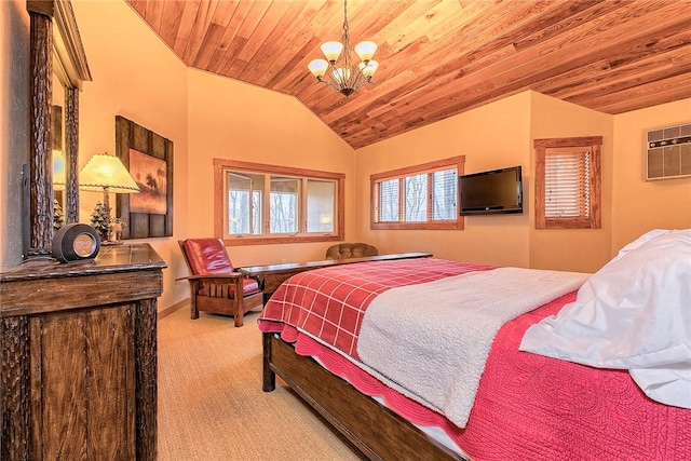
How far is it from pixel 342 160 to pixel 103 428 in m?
5.72

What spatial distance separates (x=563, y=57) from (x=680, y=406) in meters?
3.78

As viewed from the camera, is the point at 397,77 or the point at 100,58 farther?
the point at 397,77

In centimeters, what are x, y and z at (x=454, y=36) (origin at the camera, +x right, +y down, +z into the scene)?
(115, -206, 341)

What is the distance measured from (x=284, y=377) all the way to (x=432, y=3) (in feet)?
11.6

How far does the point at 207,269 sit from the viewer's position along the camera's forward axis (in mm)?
4125

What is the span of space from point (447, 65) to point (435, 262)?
257 centimetres

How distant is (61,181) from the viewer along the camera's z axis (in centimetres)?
171

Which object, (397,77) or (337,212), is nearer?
(397,77)

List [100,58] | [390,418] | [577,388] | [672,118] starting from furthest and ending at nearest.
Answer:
[672,118] → [100,58] → [390,418] → [577,388]

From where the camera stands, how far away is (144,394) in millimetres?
1199

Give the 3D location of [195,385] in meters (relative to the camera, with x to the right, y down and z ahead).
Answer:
(-1.06, 1.10, 2.28)

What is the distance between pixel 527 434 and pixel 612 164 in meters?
4.69

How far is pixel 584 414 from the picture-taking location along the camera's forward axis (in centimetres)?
77

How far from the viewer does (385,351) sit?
130 cm

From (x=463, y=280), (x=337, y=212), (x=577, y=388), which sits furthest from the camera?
(x=337, y=212)

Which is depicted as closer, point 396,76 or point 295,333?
point 295,333

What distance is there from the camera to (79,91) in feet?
6.66

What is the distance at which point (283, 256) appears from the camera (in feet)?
18.6

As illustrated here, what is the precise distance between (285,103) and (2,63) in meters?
4.73

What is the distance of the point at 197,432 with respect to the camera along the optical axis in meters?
1.77

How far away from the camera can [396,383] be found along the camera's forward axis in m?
1.25

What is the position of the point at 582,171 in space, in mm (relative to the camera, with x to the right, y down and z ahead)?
(2992, -750, 4059)
